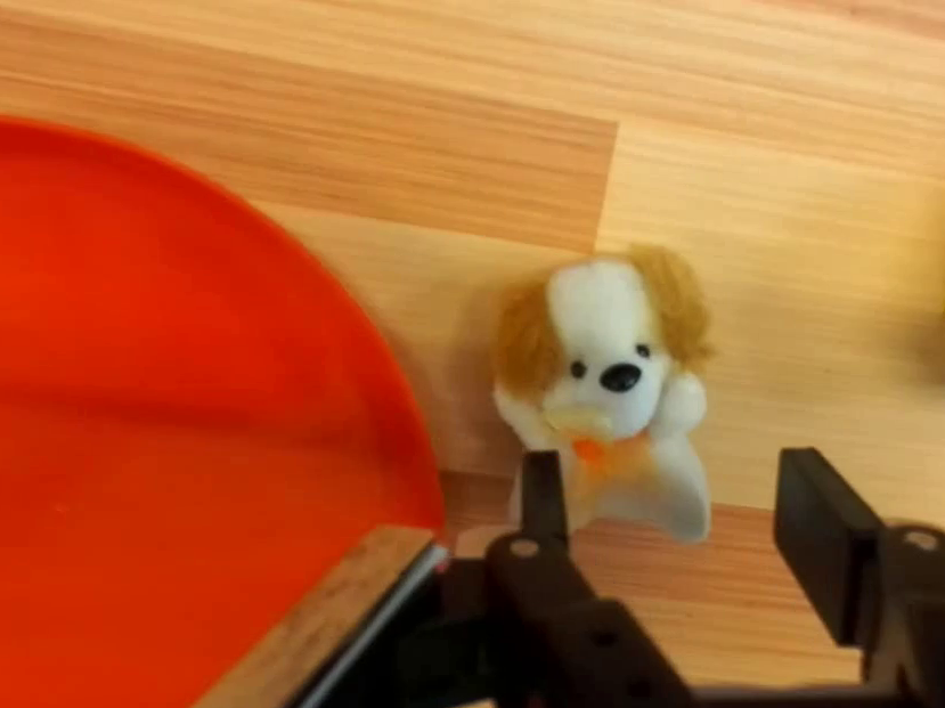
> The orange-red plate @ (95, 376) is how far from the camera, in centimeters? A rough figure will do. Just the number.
20
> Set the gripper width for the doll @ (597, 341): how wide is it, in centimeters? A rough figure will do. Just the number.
5
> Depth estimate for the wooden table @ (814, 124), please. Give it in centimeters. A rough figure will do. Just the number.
20
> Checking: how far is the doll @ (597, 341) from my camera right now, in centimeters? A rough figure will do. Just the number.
19
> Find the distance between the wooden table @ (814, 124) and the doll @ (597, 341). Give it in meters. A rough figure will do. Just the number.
0.08
